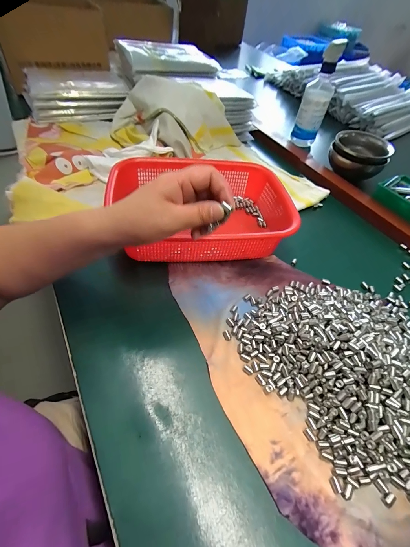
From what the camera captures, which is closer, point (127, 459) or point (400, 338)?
point (127, 459)

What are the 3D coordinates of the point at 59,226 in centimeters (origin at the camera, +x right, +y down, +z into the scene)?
(-14.5, -4.7, 26.0)

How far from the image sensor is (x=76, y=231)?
0.26m

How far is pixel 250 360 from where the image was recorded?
1.035 ft

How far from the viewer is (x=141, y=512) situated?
0.22 metres

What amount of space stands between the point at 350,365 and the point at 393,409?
0.184ft

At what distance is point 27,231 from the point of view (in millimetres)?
272

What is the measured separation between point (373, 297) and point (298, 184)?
31.8 centimetres

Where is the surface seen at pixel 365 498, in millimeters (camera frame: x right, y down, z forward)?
(149, 209, 244)

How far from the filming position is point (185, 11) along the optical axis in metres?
1.01

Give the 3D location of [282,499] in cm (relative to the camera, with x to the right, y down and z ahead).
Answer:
(7.0, 20.3, 23.5)

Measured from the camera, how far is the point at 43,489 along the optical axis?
23.0cm

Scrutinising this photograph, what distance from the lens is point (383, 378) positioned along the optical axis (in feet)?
0.93

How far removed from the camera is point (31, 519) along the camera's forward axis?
0.20 m

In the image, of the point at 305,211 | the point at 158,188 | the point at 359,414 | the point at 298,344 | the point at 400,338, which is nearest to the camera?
the point at 158,188

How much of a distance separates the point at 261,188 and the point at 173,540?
0.50m

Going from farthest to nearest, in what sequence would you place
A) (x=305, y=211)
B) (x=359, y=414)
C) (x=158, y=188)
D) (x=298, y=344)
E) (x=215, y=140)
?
(x=215, y=140), (x=305, y=211), (x=298, y=344), (x=359, y=414), (x=158, y=188)

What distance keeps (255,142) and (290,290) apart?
1.703 ft

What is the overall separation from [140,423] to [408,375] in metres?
0.30

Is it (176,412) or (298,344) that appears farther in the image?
(298,344)

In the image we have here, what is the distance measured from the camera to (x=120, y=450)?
24.9 cm

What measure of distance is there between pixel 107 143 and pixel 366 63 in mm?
1061

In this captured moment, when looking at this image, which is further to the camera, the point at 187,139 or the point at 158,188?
the point at 187,139
